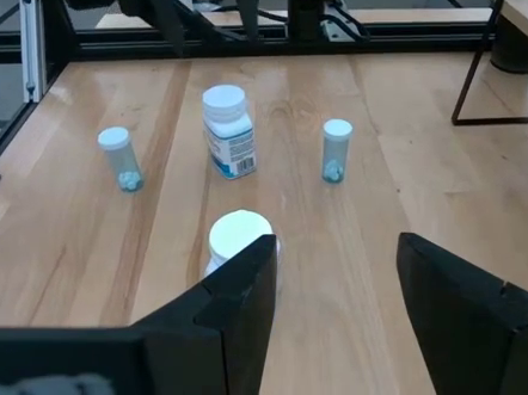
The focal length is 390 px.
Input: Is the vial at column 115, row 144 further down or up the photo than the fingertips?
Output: Up
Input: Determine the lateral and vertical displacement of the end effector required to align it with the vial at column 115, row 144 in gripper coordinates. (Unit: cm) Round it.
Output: 17 cm left and 3 cm down
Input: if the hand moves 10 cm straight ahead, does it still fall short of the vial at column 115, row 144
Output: Yes
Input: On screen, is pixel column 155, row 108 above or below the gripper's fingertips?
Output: Above
